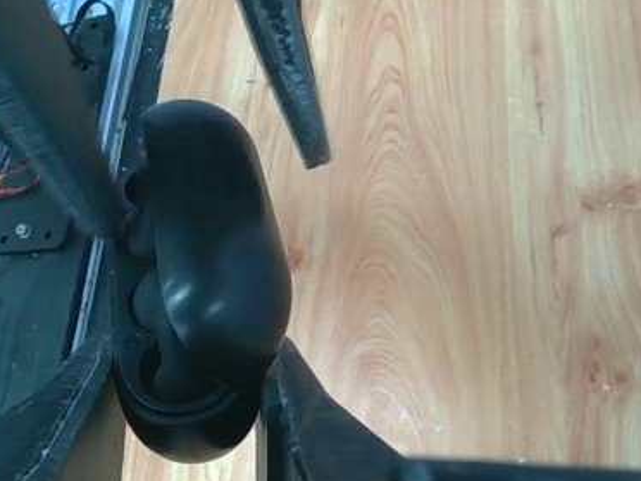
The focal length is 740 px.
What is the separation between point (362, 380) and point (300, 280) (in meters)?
0.070

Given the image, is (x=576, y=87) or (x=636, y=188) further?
(x=576, y=87)

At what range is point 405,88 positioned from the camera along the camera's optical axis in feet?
1.503

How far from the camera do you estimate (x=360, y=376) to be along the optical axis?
392 mm

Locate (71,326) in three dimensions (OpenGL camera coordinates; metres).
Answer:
(-0.164, -0.057, -0.469)

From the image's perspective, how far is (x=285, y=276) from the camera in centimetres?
11.5

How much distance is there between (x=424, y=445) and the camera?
36.8cm

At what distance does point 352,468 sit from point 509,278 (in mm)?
322

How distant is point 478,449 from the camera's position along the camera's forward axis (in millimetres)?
361

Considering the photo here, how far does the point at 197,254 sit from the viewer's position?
0.372 feet

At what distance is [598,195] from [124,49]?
351mm

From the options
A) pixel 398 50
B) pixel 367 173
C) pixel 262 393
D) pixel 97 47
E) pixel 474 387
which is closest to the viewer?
pixel 262 393

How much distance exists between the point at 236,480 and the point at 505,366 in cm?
15.0

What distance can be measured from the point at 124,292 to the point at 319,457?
5.2cm

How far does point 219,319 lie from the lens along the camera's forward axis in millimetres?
108

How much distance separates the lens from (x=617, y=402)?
0.352m

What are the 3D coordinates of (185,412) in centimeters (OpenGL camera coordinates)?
(-2.1, -2.6, -11.1)

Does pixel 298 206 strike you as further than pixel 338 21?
No

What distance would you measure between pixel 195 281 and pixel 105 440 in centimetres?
2.8

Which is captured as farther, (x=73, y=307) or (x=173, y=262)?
(x=73, y=307)

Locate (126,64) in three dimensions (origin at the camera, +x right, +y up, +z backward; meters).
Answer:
(-0.146, 0.132, -0.546)

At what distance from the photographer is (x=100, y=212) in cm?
12.6

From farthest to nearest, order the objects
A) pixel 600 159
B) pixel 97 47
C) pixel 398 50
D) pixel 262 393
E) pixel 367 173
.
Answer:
1. pixel 97 47
2. pixel 398 50
3. pixel 367 173
4. pixel 600 159
5. pixel 262 393
